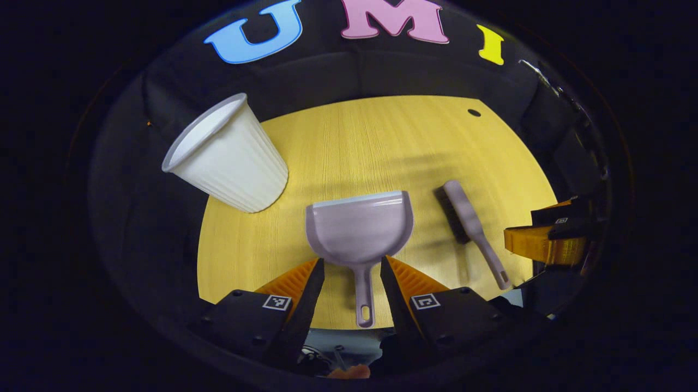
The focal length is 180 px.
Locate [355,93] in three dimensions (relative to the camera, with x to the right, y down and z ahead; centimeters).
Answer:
(2.3, -37.4, 45.4)

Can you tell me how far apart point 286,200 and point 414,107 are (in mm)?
451

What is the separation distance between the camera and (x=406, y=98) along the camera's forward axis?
44.5 cm

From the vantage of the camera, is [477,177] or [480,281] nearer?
[480,281]

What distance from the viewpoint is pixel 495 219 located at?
254 millimetres

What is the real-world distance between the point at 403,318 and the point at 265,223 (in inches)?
12.98

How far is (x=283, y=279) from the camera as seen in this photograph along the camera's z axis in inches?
4.27

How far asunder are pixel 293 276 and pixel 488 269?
0.317 m

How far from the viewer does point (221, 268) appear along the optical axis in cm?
29.7

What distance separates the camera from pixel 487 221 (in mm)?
255

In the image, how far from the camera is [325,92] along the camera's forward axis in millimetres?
440

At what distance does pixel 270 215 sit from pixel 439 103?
0.600 metres

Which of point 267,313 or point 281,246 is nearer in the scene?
point 267,313

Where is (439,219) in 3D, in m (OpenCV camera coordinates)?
(0.160, 0.042, 0.274)

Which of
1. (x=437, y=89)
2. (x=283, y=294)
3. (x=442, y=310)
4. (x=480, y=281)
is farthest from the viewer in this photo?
(x=437, y=89)

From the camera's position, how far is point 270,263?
0.945 feet

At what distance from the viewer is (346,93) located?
45.0 cm
